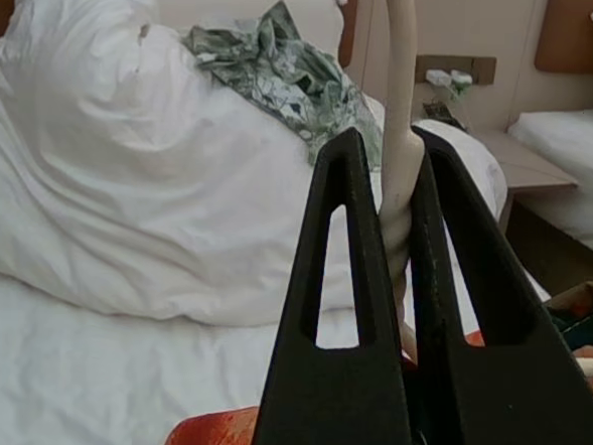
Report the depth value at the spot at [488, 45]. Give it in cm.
Around 198.2 centimeters
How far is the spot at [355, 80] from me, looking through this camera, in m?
Around 1.897 meters
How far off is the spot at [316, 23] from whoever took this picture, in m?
Around 1.589 meters
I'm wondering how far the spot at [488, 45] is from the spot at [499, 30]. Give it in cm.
Around 5.6 centimeters
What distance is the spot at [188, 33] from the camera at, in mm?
Around 1079 millimeters
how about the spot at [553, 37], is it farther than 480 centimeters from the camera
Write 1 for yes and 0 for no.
0
